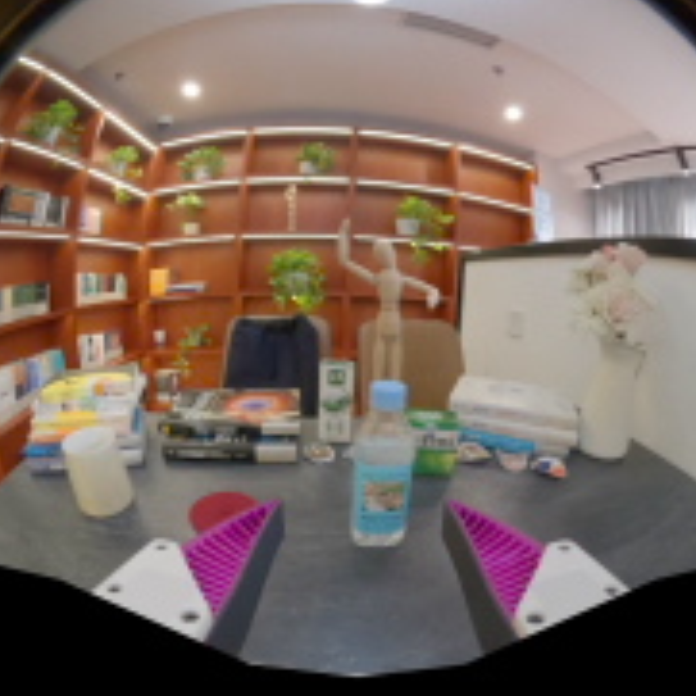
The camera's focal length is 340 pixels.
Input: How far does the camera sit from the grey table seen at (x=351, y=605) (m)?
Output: 0.22 metres
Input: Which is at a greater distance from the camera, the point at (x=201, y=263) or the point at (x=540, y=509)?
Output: the point at (x=201, y=263)
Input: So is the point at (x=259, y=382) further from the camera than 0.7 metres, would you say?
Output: yes
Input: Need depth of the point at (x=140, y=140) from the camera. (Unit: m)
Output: 1.74 metres
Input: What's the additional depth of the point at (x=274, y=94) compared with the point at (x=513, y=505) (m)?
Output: 1.49 metres
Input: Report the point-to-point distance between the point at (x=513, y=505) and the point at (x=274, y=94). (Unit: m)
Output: 2.62 metres
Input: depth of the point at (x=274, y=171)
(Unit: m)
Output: 2.29 metres
